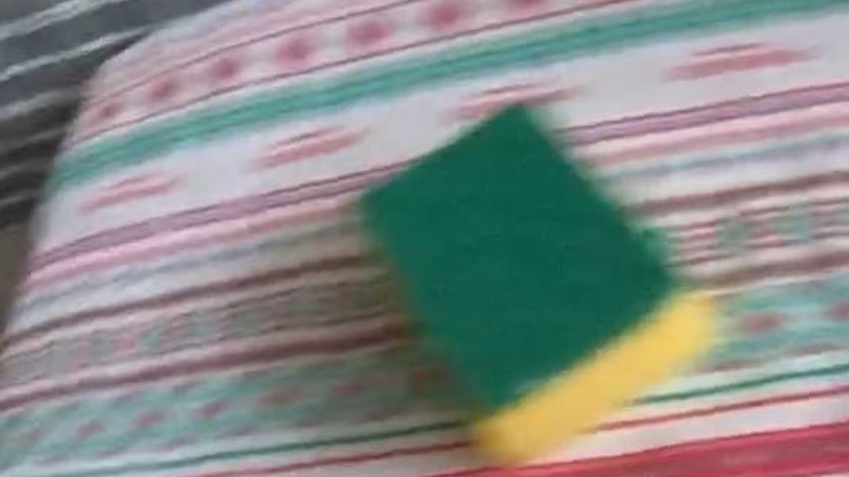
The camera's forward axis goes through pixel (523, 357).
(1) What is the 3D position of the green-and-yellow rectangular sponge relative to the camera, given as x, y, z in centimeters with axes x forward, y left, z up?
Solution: (23.0, -0.5, 1.4)
